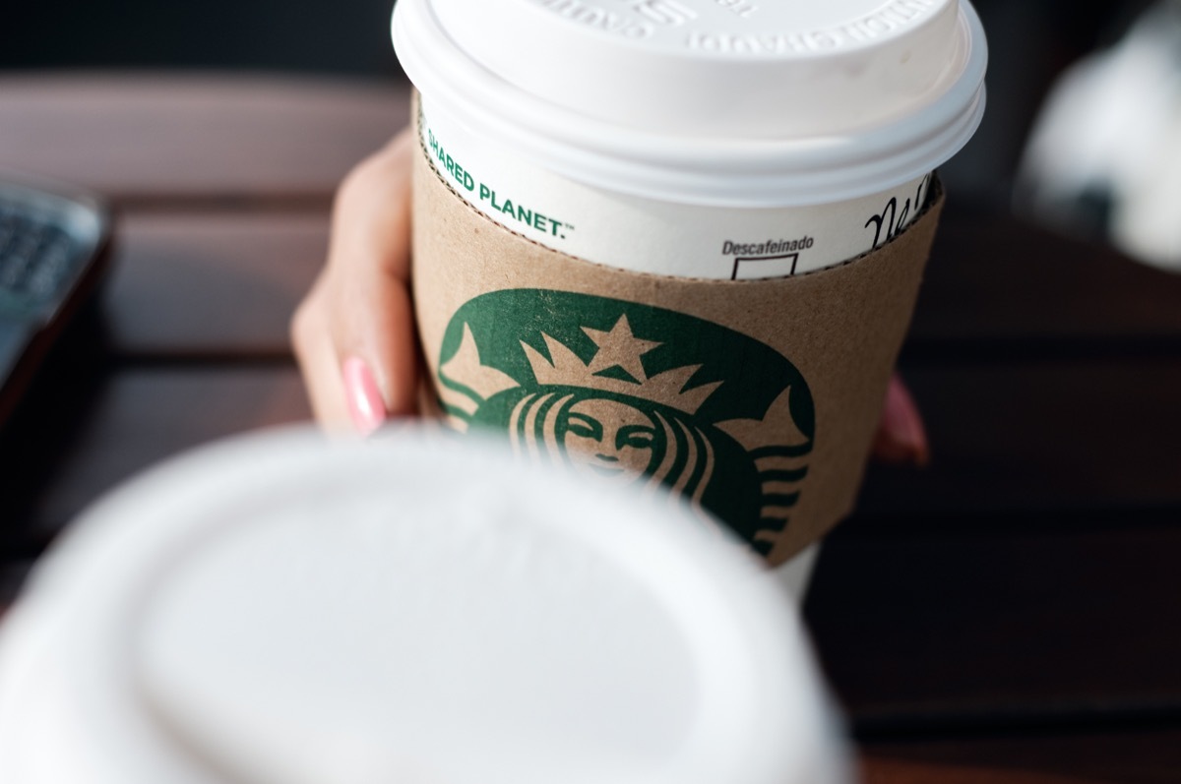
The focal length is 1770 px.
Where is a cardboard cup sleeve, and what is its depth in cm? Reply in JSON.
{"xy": [667, 367], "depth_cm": 28.4}
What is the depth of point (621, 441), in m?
0.297
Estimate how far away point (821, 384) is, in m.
0.295
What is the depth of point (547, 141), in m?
0.258
